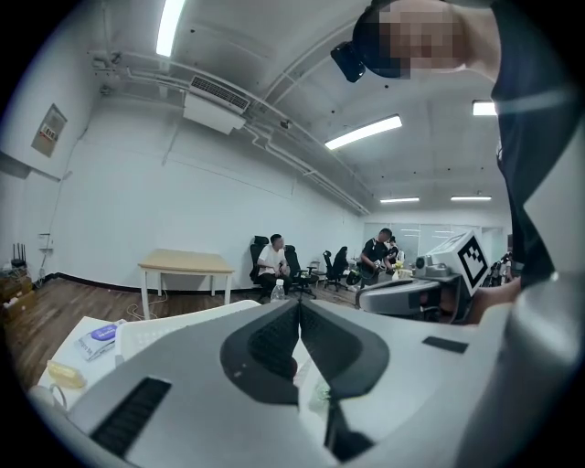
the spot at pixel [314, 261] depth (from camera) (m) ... 3.90
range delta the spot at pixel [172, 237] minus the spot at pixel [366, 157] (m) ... -1.55
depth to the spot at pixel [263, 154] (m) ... 2.73
